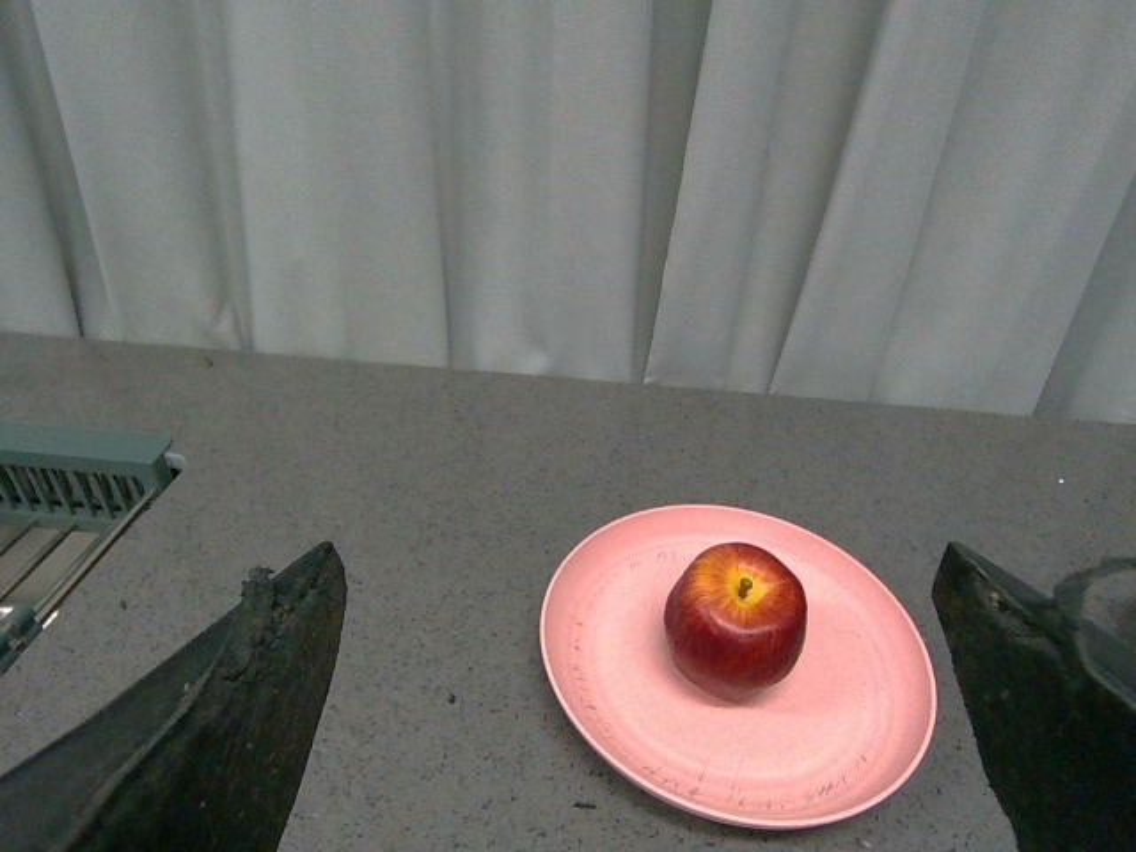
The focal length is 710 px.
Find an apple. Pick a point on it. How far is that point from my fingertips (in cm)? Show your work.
Where the fingertips would meet: at (638, 565), depth ≈ 10.2 cm
Apple: at (737, 618), depth ≈ 37.2 cm
Forward = object depth - fingertip depth = 37.2 - 10.2 = 27.0 cm
Right of the fingertips ≈ 7.9 cm
Down from the fingertips ≈ 7.7 cm
Straight-line distance = sqrt(forward^2 + right^2 + down^2) = sqrt(27.0^2 + 7.9^2 + 7.7^2) = 29.2 cm
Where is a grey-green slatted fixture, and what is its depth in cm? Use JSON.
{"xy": [71, 481], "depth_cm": 60.3}
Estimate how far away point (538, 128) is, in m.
0.603
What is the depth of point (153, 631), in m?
0.439
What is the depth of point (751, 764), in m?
0.376
